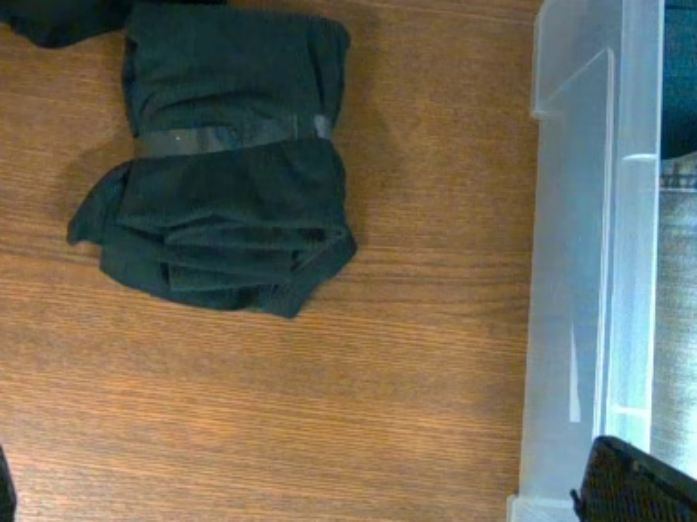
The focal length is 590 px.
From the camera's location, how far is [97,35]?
0.33 meters

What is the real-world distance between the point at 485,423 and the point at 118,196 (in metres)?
0.23

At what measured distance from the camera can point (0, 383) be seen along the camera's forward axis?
30.2cm

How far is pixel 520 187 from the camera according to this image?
33.6cm

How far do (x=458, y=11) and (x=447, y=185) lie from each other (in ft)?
0.34

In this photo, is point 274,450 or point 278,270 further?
point 274,450

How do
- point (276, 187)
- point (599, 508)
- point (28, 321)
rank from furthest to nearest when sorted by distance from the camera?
point (28, 321) → point (276, 187) → point (599, 508)

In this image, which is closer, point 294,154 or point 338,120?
point 294,154

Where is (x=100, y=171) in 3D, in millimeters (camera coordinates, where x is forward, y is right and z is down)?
(319, -138, -50)

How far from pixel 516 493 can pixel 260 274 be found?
179mm

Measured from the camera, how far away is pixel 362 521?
0.31 m

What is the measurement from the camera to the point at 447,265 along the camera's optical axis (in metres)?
0.33

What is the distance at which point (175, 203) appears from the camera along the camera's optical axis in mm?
280

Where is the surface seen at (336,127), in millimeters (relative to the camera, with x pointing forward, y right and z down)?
(332, -7, -75)

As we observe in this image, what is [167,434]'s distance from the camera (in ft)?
1.00

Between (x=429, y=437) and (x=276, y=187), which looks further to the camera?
(x=429, y=437)

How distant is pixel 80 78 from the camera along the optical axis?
32.3cm

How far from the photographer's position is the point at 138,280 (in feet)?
0.95

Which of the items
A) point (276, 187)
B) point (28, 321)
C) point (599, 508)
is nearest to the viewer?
point (599, 508)

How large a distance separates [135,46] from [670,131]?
286 mm

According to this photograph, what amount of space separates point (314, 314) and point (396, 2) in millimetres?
185

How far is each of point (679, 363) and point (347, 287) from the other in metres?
0.18

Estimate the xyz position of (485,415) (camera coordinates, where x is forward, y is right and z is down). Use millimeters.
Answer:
(321, 72, 83)
